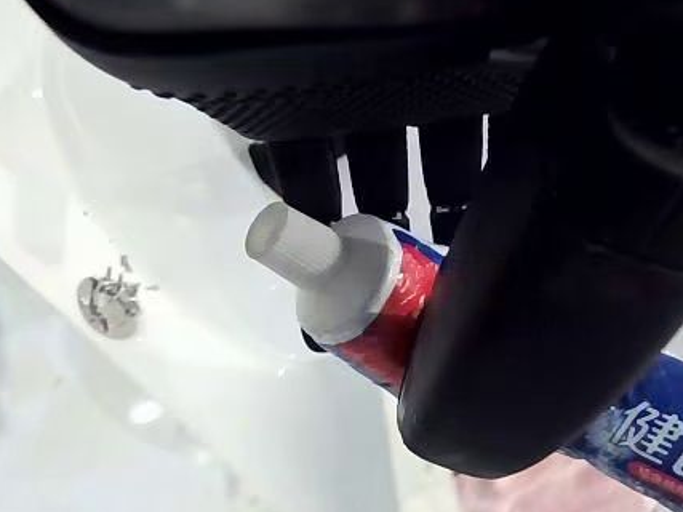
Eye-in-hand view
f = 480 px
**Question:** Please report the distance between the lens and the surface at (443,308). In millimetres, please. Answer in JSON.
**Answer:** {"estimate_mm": 62}

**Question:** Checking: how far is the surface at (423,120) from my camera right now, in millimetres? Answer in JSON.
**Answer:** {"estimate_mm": 82}

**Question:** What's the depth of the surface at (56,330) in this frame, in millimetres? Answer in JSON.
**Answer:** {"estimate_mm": 182}

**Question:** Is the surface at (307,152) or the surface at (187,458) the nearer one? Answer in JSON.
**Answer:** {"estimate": "surface at (307,152)"}

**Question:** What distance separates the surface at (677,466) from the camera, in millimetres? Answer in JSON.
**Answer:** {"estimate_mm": 86}

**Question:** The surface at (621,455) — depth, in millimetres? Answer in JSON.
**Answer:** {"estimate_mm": 93}

